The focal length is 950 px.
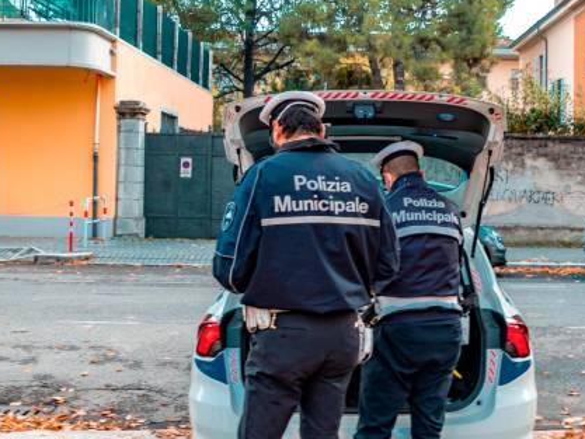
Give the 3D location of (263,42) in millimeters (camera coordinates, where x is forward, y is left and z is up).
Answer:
(38457, 1173, 7135)

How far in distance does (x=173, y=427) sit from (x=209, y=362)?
5.91 feet

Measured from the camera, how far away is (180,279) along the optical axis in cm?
1523

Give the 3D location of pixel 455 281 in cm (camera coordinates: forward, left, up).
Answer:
(428, -74, -28)

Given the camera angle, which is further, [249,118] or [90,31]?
[90,31]

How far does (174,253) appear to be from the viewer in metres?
19.4

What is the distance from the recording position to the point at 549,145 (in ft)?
73.4

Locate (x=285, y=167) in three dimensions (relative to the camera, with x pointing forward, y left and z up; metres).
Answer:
(3.58, 0.03, 0.20)

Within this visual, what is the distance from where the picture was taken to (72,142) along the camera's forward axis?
2208cm

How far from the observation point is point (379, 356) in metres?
4.15

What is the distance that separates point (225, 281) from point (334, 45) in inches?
1103

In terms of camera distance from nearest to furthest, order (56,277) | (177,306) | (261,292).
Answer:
1. (261,292)
2. (177,306)
3. (56,277)

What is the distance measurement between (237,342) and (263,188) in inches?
48.9

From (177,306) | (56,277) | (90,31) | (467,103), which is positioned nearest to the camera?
(467,103)

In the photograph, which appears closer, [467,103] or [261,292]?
[261,292]

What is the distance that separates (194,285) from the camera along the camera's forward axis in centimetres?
1435

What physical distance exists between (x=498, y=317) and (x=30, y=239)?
18448 millimetres

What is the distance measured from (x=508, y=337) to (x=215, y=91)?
39.3m

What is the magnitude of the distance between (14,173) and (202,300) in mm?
11376

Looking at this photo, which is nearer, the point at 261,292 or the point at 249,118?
the point at 261,292

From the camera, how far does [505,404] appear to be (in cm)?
445

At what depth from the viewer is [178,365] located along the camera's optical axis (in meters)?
8.20

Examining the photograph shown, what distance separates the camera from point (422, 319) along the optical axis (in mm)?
4109
